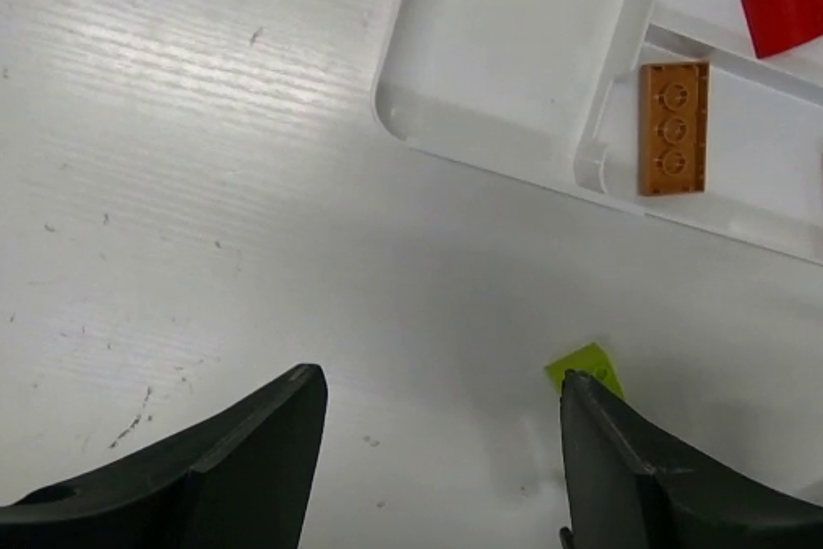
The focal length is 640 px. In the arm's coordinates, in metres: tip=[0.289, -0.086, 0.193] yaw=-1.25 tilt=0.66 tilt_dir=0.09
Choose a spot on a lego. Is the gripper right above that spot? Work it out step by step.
Lego: pixel (676, 88)
Where the gripper would land: (387, 255)
Offset right in the image ≈ 0.143 m
Offset up in the image ≈ 0.084 m
Image right, in the arm's axes = (cos(yaw), sin(yaw)) = (cos(-1.25), sin(-1.25)) = (0.315, -0.949)
Image up, in the arm's axes = (-sin(yaw), cos(yaw)) = (0.949, 0.315)
Move = offset right · image right + offset up · image up = 0.143 · (0.315, -0.949) + 0.084 · (0.949, 0.315) = (0.125, -0.109) m
Target = tip + move = (0.289, -0.086) + (0.125, -0.109) = (0.414, -0.195) m
Length of the move = √(0.125² + (-0.109)²) = 0.166 m
Lined up (within 0.02 m)? 0.166 ≥ 0.02, so no
